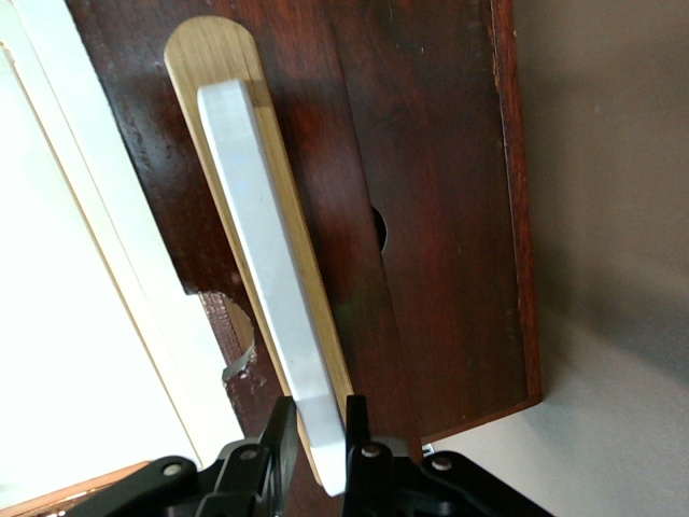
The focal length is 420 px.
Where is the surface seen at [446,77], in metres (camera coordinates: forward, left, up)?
(0.224, -0.053, 0.101)

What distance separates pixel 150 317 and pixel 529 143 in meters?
0.24

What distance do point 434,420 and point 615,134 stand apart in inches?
8.53

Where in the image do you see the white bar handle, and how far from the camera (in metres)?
[273, 290], 0.134 metres

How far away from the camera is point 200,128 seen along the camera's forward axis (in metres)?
0.13

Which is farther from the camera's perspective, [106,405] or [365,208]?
[106,405]

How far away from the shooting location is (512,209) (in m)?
0.26

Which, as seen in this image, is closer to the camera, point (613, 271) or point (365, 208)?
point (365, 208)

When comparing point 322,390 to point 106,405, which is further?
point 106,405

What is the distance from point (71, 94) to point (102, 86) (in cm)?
8.0

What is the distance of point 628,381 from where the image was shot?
21.8 cm

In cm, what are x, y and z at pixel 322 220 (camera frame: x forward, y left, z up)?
(16.8, 1.0, 1.8)

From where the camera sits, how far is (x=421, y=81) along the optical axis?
0.732ft

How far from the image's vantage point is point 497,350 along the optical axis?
290 mm

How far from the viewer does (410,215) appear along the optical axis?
24.7 cm

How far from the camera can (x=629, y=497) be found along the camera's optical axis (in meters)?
0.25

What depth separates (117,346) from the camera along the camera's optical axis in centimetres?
24.8

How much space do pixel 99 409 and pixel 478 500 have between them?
25.3cm
